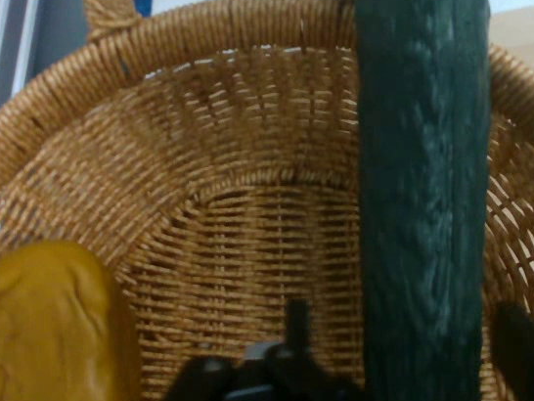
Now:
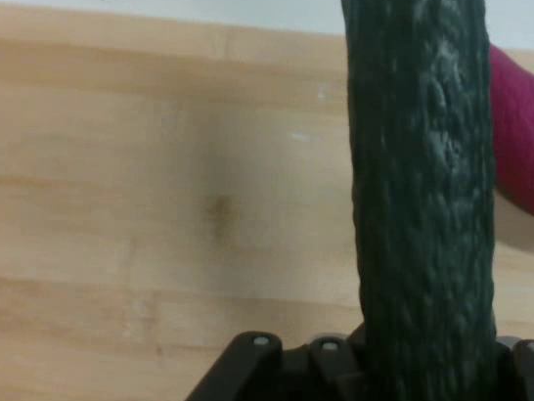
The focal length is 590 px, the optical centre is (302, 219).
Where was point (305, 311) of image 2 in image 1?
out of view
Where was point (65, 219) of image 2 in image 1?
out of view
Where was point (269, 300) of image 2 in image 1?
out of view
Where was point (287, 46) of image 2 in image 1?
out of view
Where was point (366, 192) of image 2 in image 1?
moved
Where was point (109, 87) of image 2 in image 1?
out of view
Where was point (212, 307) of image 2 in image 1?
out of view
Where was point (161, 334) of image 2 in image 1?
out of view
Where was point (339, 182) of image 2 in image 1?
out of view
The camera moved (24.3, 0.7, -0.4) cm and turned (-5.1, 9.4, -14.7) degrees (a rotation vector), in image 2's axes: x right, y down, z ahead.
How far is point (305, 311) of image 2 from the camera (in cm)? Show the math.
Same point in image 1: out of view, so can't triangulate
Depth ≈ 27.0 cm
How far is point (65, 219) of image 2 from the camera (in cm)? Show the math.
Same point in image 1: out of view, so can't triangulate
Depth ≈ 27.4 cm
